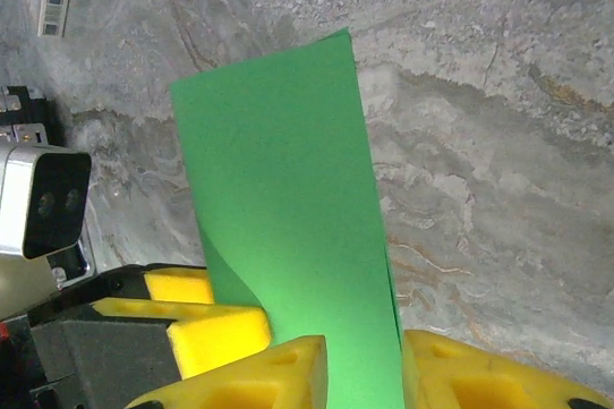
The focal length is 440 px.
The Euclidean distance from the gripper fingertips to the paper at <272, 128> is 97 mm.
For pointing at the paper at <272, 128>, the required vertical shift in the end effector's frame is up.
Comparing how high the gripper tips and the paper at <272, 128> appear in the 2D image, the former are lower.
